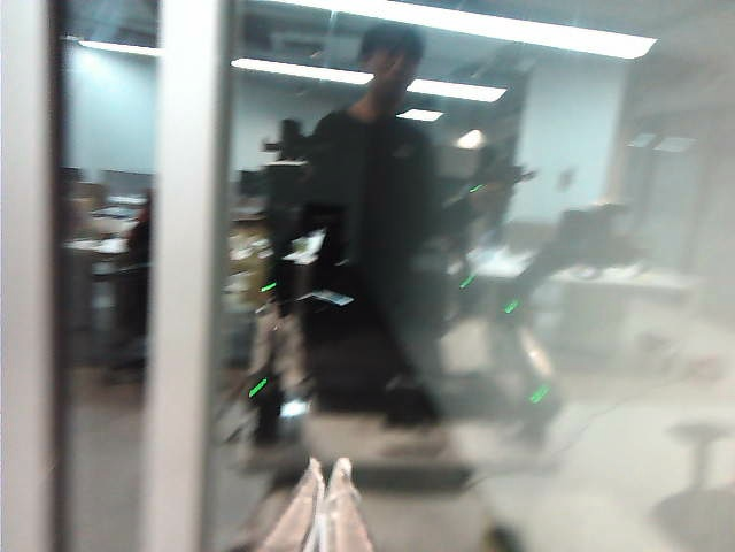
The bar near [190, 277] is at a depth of 38.2 centimetres.
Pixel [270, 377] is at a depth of 108.2 centimetres.
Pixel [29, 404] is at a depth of 41.5 centimetres.
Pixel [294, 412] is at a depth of 125.8 centimetres.
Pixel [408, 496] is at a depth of 101.0 centimetres.
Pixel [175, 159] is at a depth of 36.2 centimetres.
